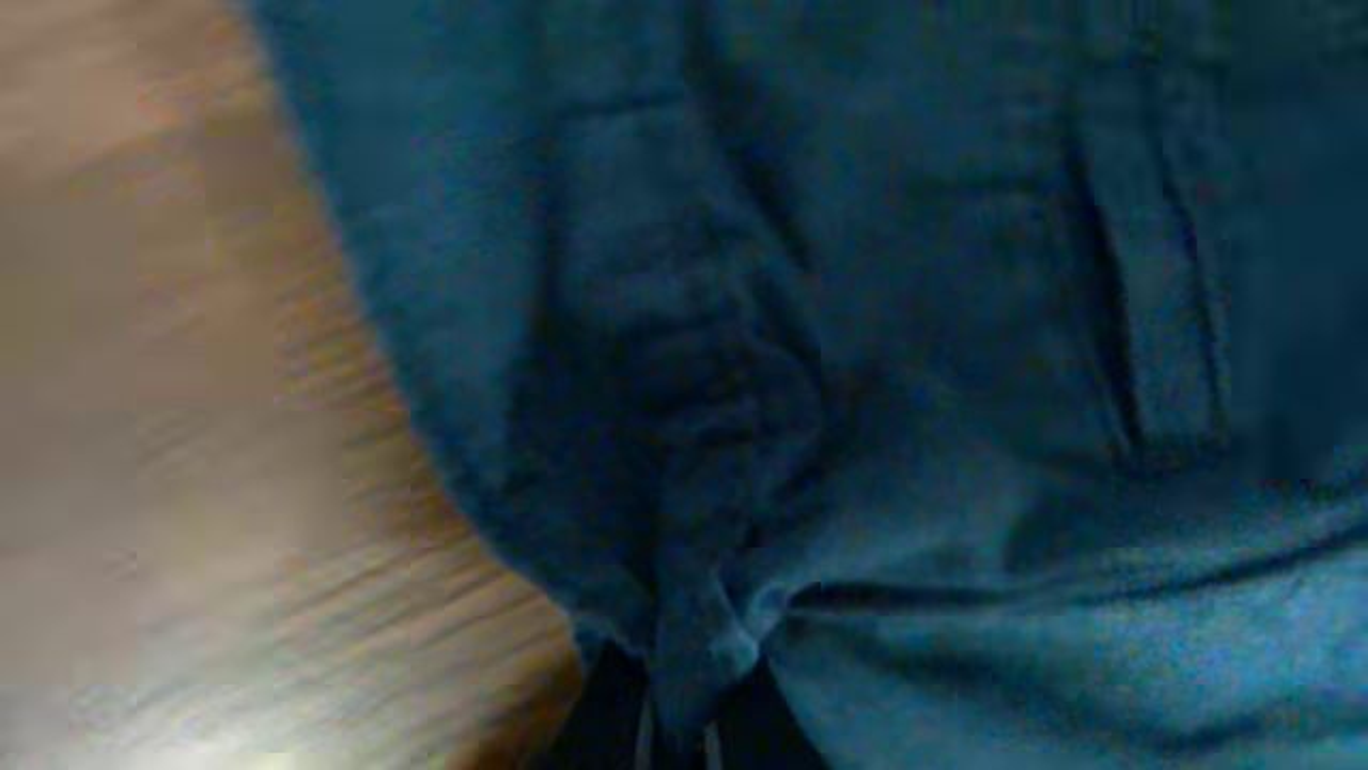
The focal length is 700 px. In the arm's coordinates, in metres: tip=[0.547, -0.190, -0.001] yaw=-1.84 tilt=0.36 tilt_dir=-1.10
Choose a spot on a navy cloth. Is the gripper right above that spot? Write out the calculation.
Navy cloth: pixel (704, 490)
Spot straight below the gripper: (659, 588)
Offset right in the image ≈ 0.009 m
Offset up in the image ≈ 0.013 m
Image right, in the arm's axes = (cos(yaw), sin(yaw)) = (cos(-1.84), sin(-1.84)) = (-0.266, -0.964)
Image up, in the arm's axes = (-sin(yaw), cos(yaw)) = (0.964, -0.266)
Move = offset right × image right + offset up × image up = 0.009 × (-0.266, -0.964) + 0.013 × (0.964, -0.266) = (0.010, -0.012) m
Goal = tip + move = (0.547, -0.190) + (0.010, -0.012) = (0.557, -0.202) m
Distance to move = √(0.010² + (-0.012)²) = 0.016 m
Lined up (within 0.02 m)? 0.016 < 0.02, so yes
